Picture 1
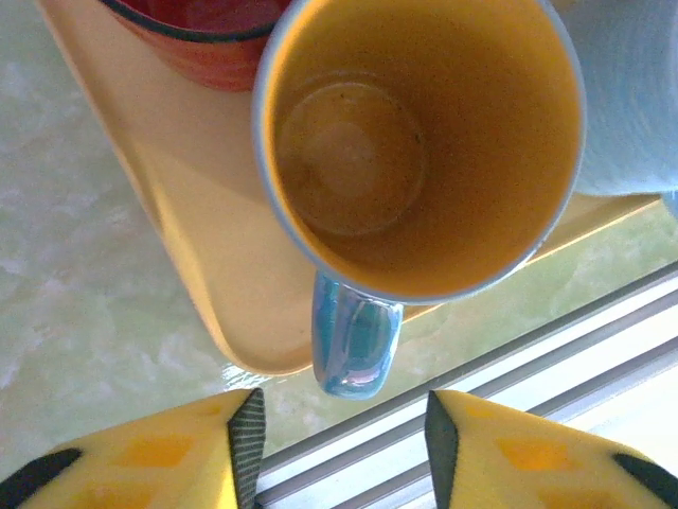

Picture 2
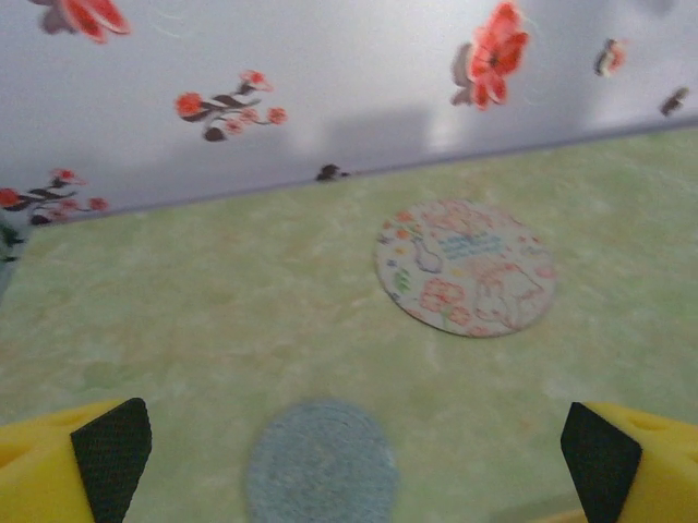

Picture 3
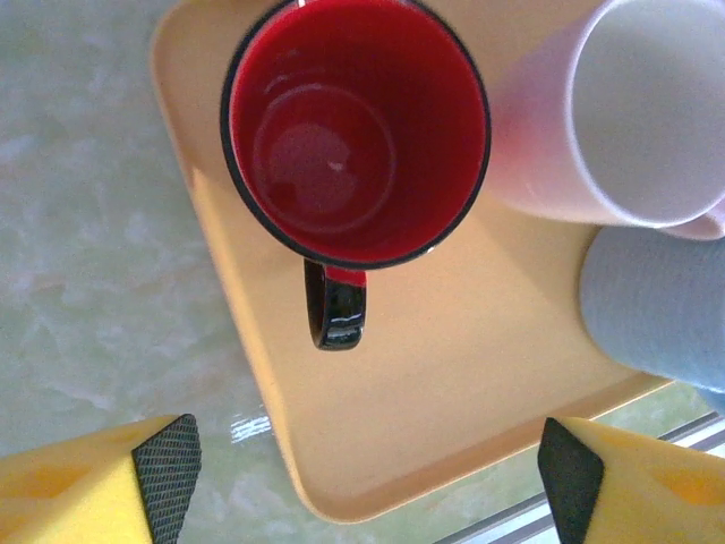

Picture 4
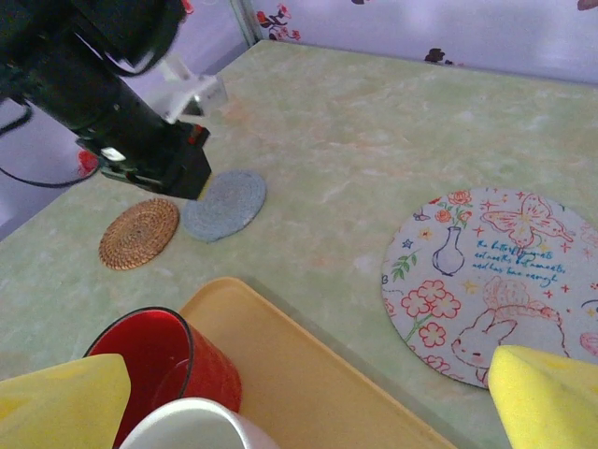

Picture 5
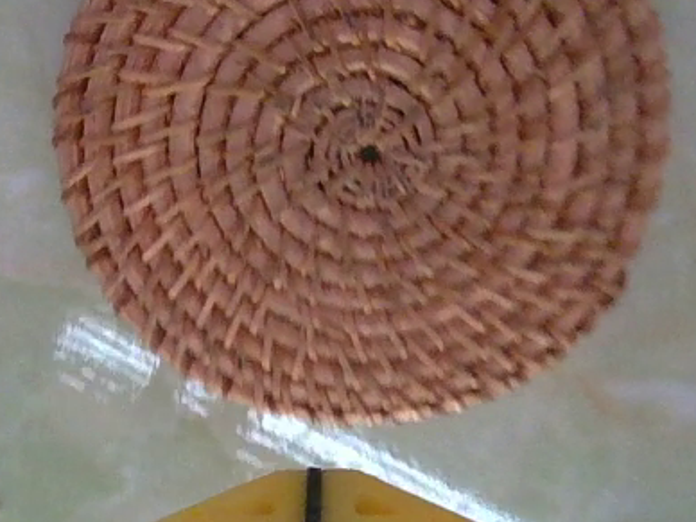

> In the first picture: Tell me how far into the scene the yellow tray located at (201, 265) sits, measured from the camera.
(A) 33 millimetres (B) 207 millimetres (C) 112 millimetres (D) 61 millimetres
B
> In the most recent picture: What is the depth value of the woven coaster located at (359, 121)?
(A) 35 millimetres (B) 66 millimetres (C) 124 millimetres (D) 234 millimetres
C
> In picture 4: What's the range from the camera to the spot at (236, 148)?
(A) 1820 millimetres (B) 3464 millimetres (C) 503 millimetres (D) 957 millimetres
C
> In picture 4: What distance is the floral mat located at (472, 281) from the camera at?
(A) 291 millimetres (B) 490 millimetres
A
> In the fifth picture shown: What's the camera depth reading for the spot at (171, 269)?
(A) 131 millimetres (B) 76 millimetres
A
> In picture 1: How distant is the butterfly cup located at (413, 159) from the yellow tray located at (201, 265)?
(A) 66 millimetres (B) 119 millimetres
B
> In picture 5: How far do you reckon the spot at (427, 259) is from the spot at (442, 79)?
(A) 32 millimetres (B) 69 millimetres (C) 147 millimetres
A
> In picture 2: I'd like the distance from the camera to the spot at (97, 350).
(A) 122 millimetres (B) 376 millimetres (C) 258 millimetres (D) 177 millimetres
B
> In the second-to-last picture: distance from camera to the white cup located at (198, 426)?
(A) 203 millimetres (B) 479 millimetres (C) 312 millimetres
A
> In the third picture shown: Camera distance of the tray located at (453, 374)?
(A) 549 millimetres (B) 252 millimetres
B
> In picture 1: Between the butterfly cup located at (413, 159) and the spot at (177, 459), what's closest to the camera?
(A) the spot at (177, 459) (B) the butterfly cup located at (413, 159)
A
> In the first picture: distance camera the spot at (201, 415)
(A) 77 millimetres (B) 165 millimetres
A
